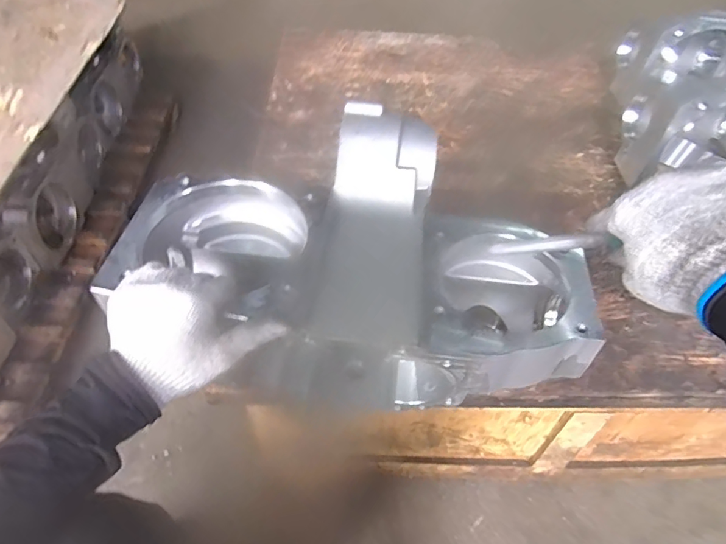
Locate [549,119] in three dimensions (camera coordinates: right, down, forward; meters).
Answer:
(0.362, -0.297, 0.926)

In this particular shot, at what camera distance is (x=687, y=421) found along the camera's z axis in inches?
32.86

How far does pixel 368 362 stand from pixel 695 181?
34.0cm

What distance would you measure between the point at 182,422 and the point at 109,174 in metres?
0.799

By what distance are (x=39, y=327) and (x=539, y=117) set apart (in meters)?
1.113

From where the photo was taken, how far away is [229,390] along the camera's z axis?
0.541m

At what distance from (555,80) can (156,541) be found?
3.557 feet

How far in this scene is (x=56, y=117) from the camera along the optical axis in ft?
3.338

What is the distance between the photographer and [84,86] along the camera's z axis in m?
1.320

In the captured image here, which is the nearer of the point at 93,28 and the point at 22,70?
the point at 22,70

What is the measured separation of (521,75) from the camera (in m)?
1.042

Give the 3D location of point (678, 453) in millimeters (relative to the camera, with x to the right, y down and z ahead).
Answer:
(610, 351, 921)

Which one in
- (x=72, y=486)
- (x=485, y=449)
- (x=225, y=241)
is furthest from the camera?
(x=485, y=449)

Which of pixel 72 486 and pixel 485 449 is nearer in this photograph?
pixel 72 486

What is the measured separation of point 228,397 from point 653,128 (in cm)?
71.6

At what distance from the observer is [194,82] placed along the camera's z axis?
74.72 inches

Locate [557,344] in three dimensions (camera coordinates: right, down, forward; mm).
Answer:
(182, 68, 446)

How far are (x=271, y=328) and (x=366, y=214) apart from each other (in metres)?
0.169

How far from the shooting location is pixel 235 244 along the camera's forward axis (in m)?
0.558

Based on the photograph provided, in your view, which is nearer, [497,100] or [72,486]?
[72,486]

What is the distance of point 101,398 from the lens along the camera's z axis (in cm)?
35.3

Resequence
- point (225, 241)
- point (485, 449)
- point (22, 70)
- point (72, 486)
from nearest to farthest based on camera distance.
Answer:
point (72, 486) < point (225, 241) < point (485, 449) < point (22, 70)

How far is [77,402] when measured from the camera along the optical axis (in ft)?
1.144
